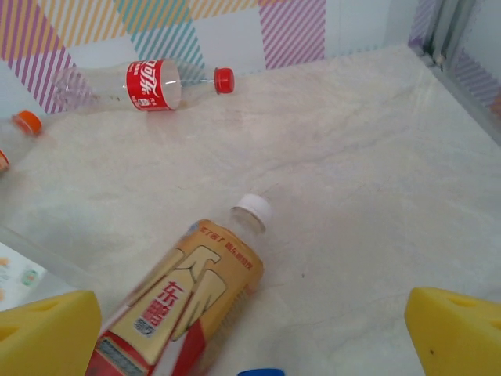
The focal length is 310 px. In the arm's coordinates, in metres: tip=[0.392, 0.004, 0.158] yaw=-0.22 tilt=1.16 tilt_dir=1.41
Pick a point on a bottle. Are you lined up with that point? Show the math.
Bottle: at (169, 329)
Spot straight below the gripper: below the image
Gap right in the image ≈ -0.060 m
Gap up in the image ≈ 0.019 m
Image right, in the arm's axes = (cos(yaw), sin(yaw)) = (cos(-0.22), sin(-0.22)) = (0.976, -0.218)
Image up, in the arm's axes = (-sin(yaw), cos(yaw)) = (0.218, 0.976)
Move = gap right × image right + gap up × image up = -0.060 × (0.976, -0.218) + 0.019 × (0.218, 0.976) = (-0.054, 0.032) m
New position = tip + move = (0.392, 0.004) + (-0.054, 0.032) = (0.338, 0.036) m
Length of the move = √((-0.054)² + 0.032²) = 0.063 m
Lined up (within 0.02 m)? 0.063 ≥ 0.02, so no
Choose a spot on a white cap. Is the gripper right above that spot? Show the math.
White cap: at (254, 204)
Spot straight below the gripper: below the image
Gap right in the image ≈ -0.010 m
Gap up in the image ≈ 0.116 m
Image right, in the arm's axes = (cos(yaw), sin(yaw)) = (cos(-0.22), sin(-0.22)) = (0.976, -0.218)
Image up, in the arm's axes = (-sin(yaw), cos(yaw)) = (0.218, 0.976)
Move = gap right × image right + gap up × image up = -0.010 × (0.976, -0.218) + 0.116 × (0.218, 0.976) = (0.016, 0.115) m
New position = tip + move = (0.392, 0.004) + (0.016, 0.115) = (0.408, 0.119) m
Length of the move = √(0.016² + 0.115²) = 0.116 m
Lined up (within 0.02 m)? 0.116 ≥ 0.02, so no
